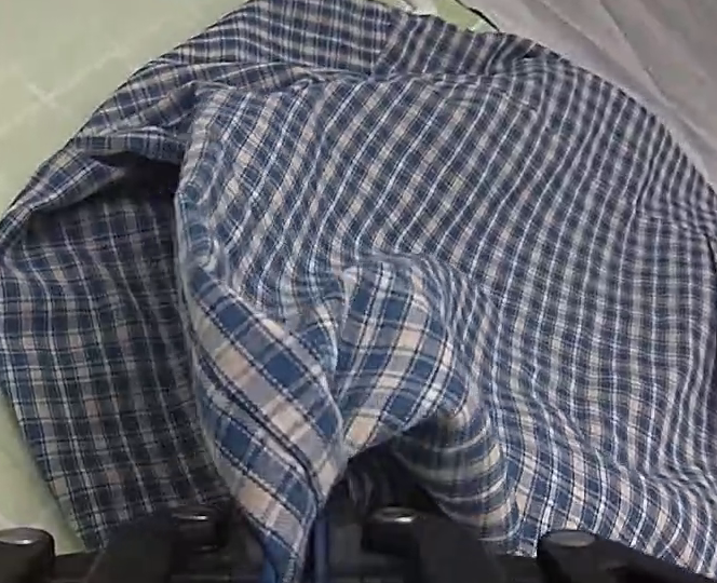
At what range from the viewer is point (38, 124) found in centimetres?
30.2

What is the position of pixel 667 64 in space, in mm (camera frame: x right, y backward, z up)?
(214, -511, 153)

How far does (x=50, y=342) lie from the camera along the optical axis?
0.810 ft

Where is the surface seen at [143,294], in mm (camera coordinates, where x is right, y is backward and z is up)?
(-71, -261, -1)

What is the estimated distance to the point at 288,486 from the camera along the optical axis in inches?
4.81

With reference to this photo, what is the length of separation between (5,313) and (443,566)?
0.655 feet

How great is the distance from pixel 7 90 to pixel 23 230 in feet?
0.271

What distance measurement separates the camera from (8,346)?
24.2 cm

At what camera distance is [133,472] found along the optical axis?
23.5 cm

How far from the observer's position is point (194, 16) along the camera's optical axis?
37.9 centimetres

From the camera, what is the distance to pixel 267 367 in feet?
0.452

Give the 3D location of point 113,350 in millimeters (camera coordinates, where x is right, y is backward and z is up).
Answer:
(-78, -251, -19)

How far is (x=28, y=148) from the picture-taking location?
0.963 feet

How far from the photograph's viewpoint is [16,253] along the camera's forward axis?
0.839ft

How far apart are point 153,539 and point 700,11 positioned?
1.670 feet
